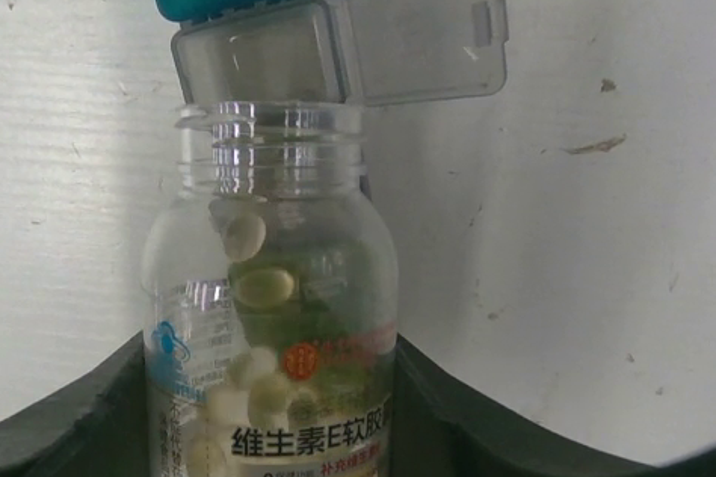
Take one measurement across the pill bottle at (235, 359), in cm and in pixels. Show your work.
True size ~ 4.7 cm
Opposite edges: (147, 359), (393, 359)
Apparent size = 393 - 147 = 246 px
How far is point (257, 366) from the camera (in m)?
0.101
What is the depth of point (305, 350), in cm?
10.1
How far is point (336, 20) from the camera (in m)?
0.136
